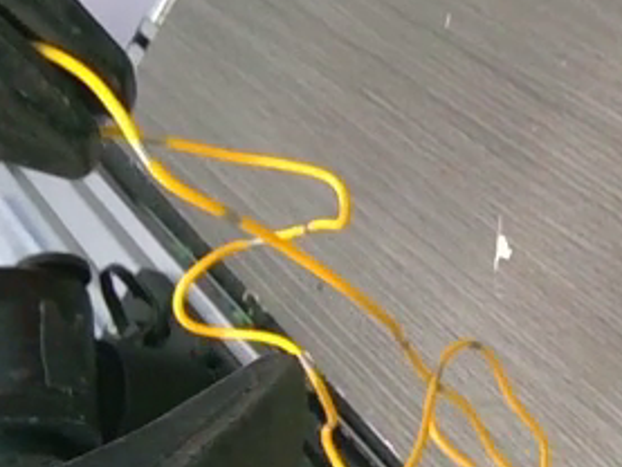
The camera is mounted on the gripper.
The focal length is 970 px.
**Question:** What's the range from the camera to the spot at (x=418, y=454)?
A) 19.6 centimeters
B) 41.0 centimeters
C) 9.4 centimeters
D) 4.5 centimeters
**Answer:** B) 41.0 centimeters

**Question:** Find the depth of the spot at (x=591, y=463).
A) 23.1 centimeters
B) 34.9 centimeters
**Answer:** B) 34.9 centimeters

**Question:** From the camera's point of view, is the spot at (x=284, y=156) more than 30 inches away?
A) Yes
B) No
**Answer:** B) No

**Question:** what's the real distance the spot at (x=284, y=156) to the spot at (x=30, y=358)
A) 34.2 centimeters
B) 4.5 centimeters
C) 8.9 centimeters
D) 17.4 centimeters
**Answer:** D) 17.4 centimeters

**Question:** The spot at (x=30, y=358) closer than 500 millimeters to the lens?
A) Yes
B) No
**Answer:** A) Yes

